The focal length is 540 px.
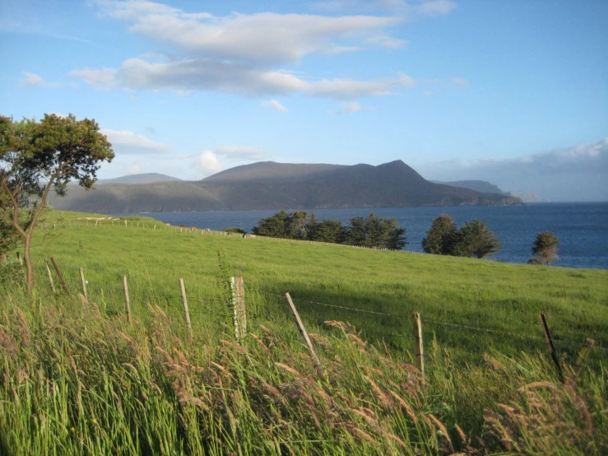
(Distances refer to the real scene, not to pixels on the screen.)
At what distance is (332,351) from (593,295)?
15.8 meters

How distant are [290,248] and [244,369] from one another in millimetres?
43780

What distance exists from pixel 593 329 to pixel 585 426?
33.7 ft

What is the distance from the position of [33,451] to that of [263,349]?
6.65 feet

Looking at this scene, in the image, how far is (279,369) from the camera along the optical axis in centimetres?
459

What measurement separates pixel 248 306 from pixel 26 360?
17.4ft

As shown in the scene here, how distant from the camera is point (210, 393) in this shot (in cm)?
418

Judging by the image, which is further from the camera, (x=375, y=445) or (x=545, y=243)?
(x=545, y=243)

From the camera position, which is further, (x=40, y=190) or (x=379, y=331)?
(x=40, y=190)

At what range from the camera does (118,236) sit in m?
45.4

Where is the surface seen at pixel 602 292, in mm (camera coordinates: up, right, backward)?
(-2257, 10437, -18719)

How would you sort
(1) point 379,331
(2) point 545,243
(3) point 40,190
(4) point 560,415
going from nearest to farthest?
(4) point 560,415 < (1) point 379,331 < (3) point 40,190 < (2) point 545,243

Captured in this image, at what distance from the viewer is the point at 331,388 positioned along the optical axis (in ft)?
13.0

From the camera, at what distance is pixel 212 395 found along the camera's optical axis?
13.8 feet

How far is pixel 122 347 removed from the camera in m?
5.48

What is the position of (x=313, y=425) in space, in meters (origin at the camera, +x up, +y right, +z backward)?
(-1.34, 0.06, -3.63)

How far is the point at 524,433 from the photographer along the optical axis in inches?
113

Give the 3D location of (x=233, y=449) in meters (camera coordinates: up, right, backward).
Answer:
(-1.49, -0.48, -3.61)

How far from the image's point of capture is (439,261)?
137 feet

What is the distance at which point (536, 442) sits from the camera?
2922mm

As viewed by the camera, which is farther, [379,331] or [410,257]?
[410,257]

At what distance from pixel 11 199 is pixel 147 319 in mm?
6382

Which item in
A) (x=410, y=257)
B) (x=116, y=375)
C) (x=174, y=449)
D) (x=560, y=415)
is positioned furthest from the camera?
(x=410, y=257)
